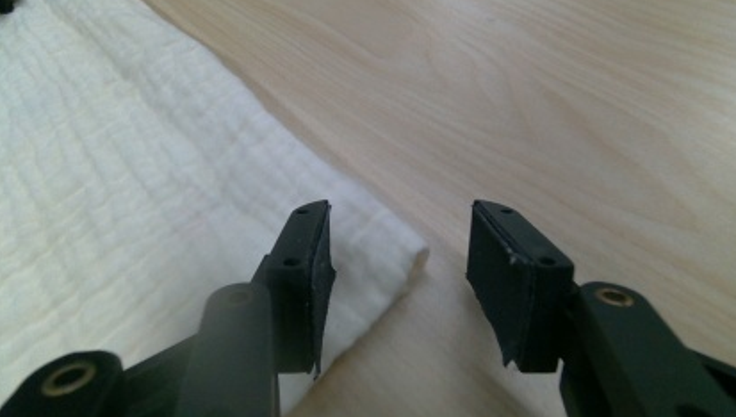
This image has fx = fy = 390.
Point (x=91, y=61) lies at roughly 0.184 meters from the camera.
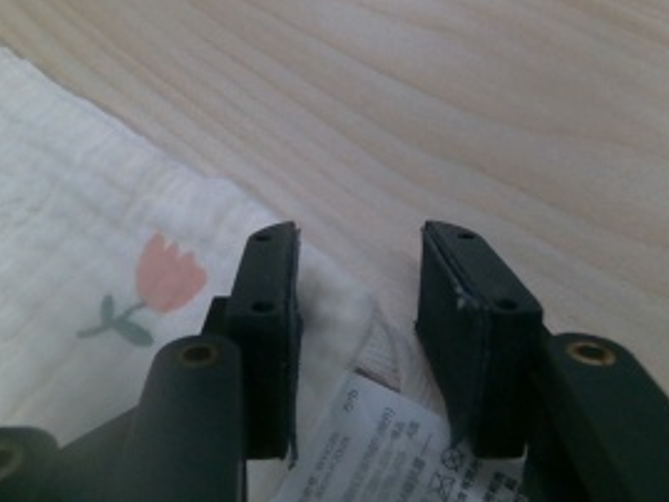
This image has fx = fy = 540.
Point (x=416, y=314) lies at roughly 0.096 meters from the camera.
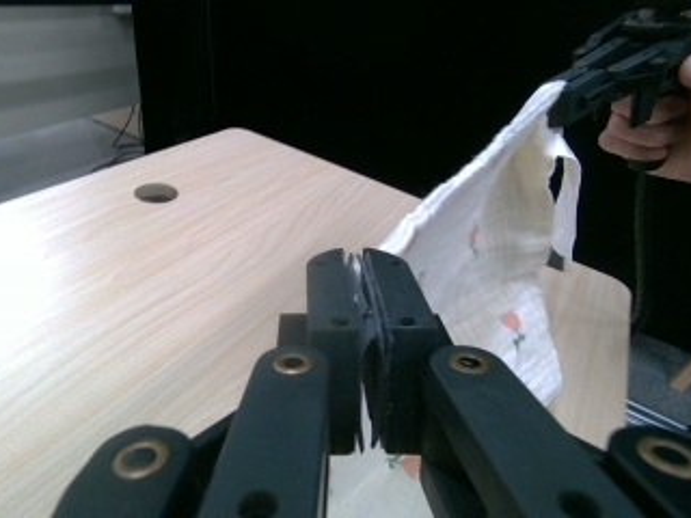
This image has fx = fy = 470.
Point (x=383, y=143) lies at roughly 1.123 meters from the camera.
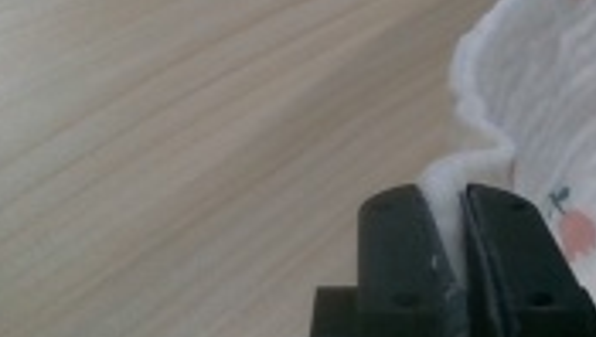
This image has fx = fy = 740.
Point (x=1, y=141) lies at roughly 0.217 meters from the camera.
